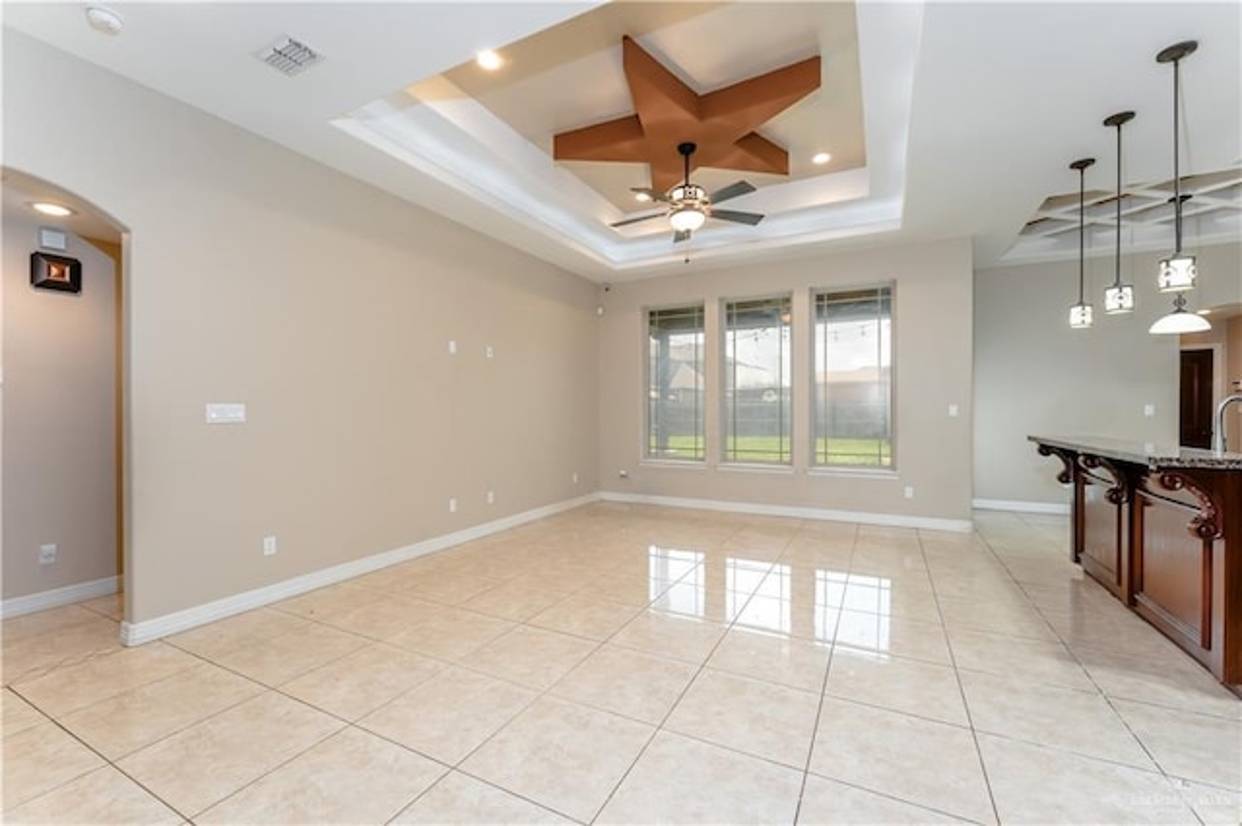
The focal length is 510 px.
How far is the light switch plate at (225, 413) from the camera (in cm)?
342.3
